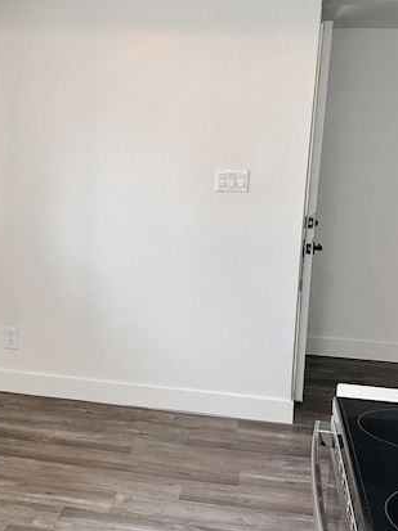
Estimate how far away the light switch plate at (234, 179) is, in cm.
392.6
